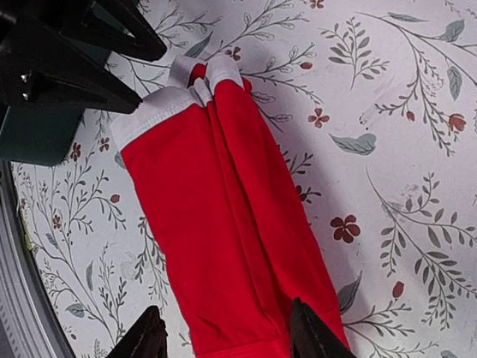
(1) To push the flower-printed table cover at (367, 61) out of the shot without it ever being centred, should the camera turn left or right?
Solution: left
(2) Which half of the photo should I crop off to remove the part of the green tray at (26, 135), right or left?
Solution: left
